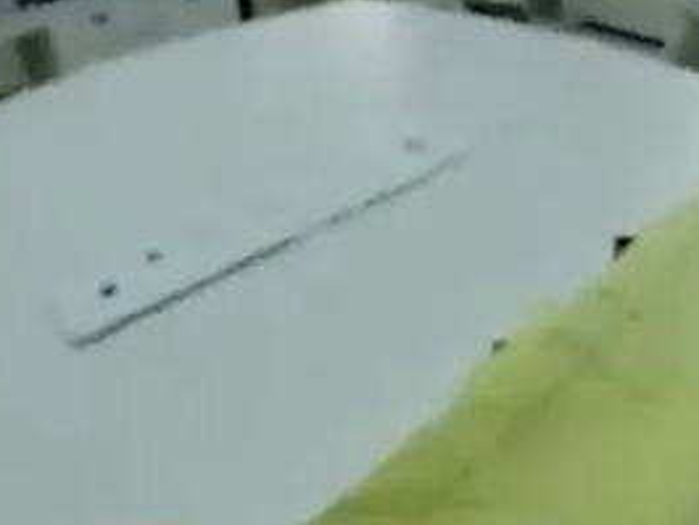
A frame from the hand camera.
<question>Using depth, how far is the yellow garment near (687, 447) from the point at (695, 22)? Use a full sentence.</question>
<answer>A straight line from the yellow garment near (687, 447) to the point at (695, 22) would be 204.3 cm long.</answer>
<question>Determine the distance from the point at (22, 238) to the point at (455, 346). Use a full sentence.</question>
<answer>The estimated distance from the point at (455, 346) to the point at (22, 238) is 28.0 cm.</answer>
<question>How much distance separates the camera from the yellow garment near (687, 447)? Use a full sentence.</question>
<answer>The scene depth at the yellow garment near (687, 447) is 17.0 cm.</answer>
<question>What's the camera depth reading for the point at (220, 412)? Use a full sentence.</question>
<answer>The scene depth at the point at (220, 412) is 20.3 cm.</answer>
<question>The point at (695, 22) or the point at (22, 238), which one's closer? Use a full sentence.</question>
<answer>Between the point at (22, 238) and the point at (695, 22), the lens is nearest to the point at (22, 238).</answer>
<question>How do the point at (571, 426) and the point at (220, 220) compare, which is closer to the camera? Use a full sentence.</question>
<answer>Of the point at (571, 426) and the point at (220, 220), the lower depth value goes to the point at (571, 426).</answer>
<question>What's the distance to the point at (170, 492) from the camera position? Use a full sentence.</question>
<answer>From the lens, the point at (170, 492) is about 17.3 cm away.</answer>
<question>Estimate the true distance between the point at (170, 492) and the point at (220, 220). Use a full sentence.</question>
<answer>Taking depth into account, the point at (170, 492) and the point at (220, 220) are 18.2 cm apart.</answer>
